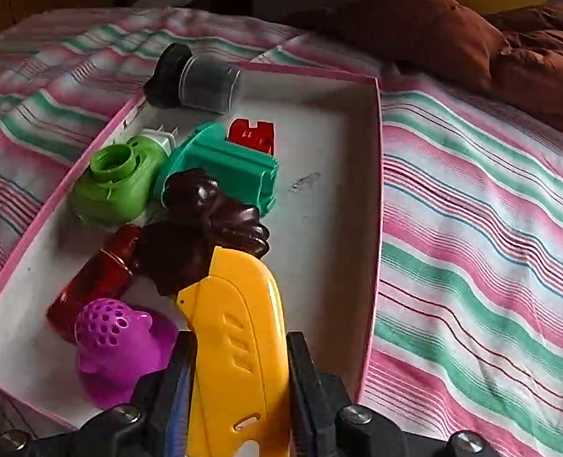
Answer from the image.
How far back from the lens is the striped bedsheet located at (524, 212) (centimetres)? About 24.9 centimeters.
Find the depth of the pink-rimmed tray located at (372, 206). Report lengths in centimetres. About 21.4 centimeters.
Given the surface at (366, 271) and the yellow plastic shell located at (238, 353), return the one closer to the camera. The yellow plastic shell located at (238, 353).
